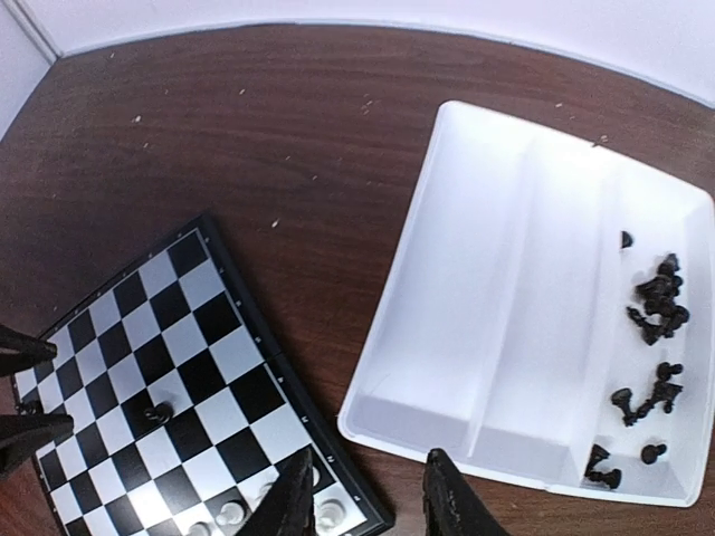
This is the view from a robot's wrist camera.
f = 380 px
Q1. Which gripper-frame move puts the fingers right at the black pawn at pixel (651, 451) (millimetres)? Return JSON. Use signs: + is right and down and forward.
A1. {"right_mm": 214, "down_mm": 122, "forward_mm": 67}

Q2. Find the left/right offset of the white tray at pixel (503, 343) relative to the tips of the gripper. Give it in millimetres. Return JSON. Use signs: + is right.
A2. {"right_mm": 99}

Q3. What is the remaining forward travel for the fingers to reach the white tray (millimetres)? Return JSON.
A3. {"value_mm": 150}

